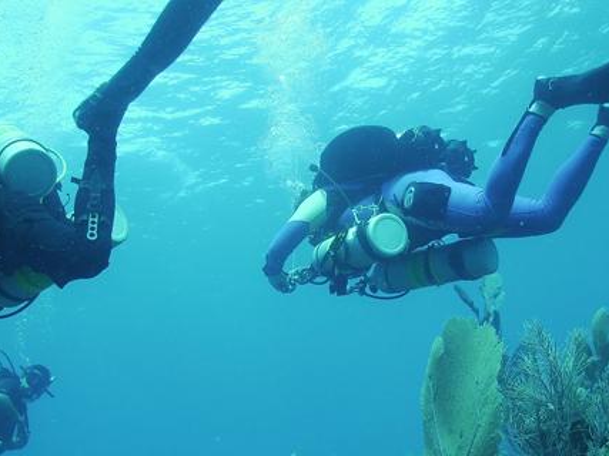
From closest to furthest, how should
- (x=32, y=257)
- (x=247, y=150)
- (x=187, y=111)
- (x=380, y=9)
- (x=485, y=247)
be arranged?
(x=32, y=257) < (x=485, y=247) < (x=380, y=9) < (x=187, y=111) < (x=247, y=150)

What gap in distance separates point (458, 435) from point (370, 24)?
53.5 ft

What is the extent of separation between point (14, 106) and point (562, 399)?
2007 centimetres

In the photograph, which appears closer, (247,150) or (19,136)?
(19,136)

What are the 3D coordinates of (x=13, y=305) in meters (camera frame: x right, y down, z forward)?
(-2.32, 0.62, 3.42)

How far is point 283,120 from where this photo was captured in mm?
21791

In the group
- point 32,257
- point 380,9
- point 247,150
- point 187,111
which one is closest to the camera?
point 32,257

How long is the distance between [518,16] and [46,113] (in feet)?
63.0

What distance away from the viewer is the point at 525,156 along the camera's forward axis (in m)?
4.18

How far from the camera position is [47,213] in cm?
318

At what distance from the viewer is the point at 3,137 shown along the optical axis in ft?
11.1

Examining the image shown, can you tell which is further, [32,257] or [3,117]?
[3,117]

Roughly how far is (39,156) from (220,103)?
17.2 meters

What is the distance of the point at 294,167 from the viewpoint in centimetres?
2637

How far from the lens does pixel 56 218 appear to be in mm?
3191

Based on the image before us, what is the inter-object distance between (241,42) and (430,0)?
22.3ft

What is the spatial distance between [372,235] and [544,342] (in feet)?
5.44

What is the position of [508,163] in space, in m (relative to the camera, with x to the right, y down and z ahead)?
(1.79, -0.58, 4.22)

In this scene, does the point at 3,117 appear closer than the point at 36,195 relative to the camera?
No

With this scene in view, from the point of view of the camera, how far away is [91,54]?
51.1 feet

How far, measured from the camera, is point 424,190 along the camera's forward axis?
4487 millimetres

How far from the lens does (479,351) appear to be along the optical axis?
3424 millimetres
